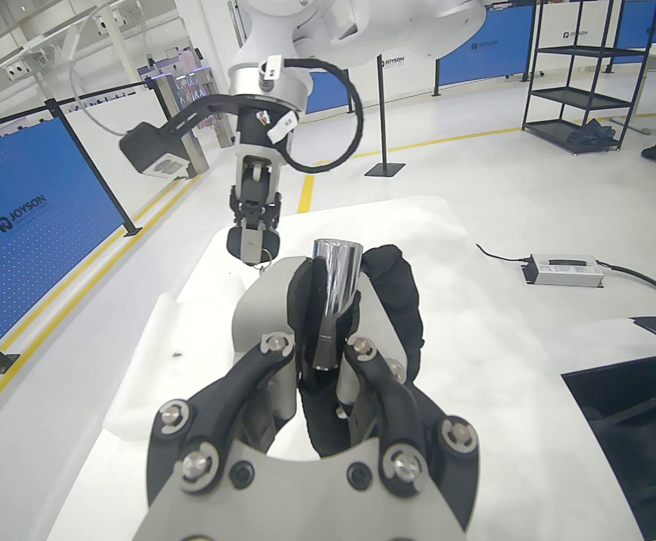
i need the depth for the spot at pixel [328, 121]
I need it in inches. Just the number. 181.1
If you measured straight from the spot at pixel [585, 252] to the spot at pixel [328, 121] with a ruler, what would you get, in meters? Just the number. 4.193
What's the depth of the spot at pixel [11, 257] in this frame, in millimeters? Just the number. 1468
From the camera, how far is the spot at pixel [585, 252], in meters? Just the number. 1.354
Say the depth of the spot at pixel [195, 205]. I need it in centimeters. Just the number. 278.8
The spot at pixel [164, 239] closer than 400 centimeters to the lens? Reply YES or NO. YES
